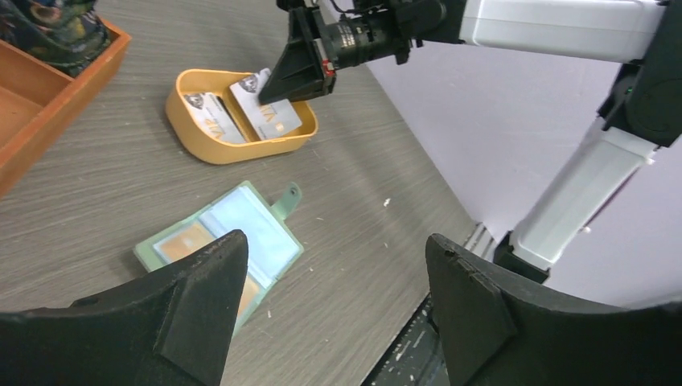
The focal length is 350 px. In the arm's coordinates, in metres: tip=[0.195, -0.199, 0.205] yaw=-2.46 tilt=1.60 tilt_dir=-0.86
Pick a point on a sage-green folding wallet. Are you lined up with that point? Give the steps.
Sage-green folding wallet: at (240, 211)
Where the gripper would land if it went straight down: (170, 352)
Offset right in the image ≈ 0.020 m
Offset up in the image ≈ 0.140 m
Image right, in the arm's axes = (cos(yaw), sin(yaw)) = (cos(-2.46), sin(-2.46)) = (-0.777, -0.630)
Image up, in the arm's axes = (-sin(yaw), cos(yaw)) = (0.630, -0.777)
Move = offset right · image right + offset up · image up = 0.020 · (-0.777, -0.630) + 0.140 · (0.630, -0.777) = (0.073, -0.121) m
New position = tip + move = (0.195, -0.199) + (0.073, -0.121) = (0.268, -0.320) m
Length of the move = √(0.073² + (-0.121)²) = 0.141 m
Lined up (within 0.02 m)? 0.141 ≥ 0.02, so no
